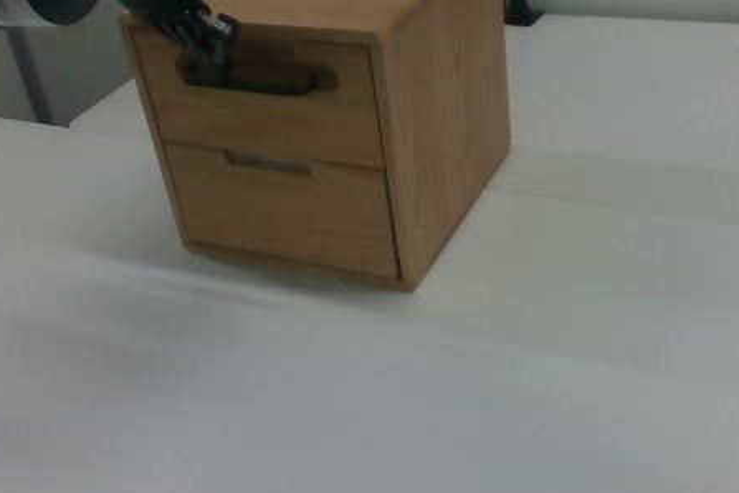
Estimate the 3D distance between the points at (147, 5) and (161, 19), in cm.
2.2
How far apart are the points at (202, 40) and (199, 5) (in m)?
0.06
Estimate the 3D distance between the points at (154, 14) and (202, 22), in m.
0.05
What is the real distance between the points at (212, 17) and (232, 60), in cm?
9.5
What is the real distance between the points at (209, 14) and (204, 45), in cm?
5.1
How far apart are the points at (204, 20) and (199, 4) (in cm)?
1.7
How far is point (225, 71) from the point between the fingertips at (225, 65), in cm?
1.2
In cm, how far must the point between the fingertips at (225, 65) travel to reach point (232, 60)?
1.9
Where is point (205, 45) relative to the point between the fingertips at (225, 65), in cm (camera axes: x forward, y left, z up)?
-6.0, 1.2, 1.1
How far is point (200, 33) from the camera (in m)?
1.01
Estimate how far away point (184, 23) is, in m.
1.00
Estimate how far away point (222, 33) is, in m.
0.99
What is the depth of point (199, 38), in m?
1.03
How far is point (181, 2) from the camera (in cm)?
95.9
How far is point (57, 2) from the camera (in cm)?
79.7
